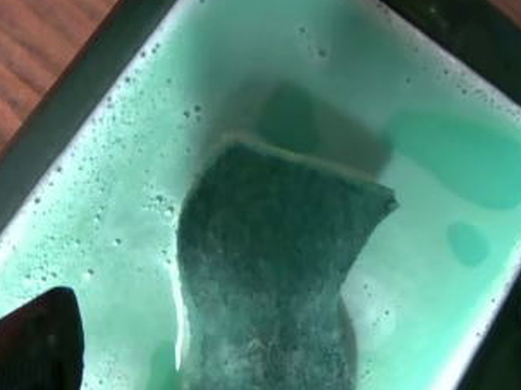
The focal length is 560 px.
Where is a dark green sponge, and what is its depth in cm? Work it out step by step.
Location: (279, 244)
Opposite edges: (180, 280), (344, 311)
Span in the image = √((344 − 180)² + (311 − 280)²) = 167 px
Actual span ≈ 5.5 cm
Distance from the camera = focal length × actual span ÷ span in the image = 560 × 5.5 ÷ 167 = 18.4 cm
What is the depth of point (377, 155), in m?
0.22
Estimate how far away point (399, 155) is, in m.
0.22
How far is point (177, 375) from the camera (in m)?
0.20
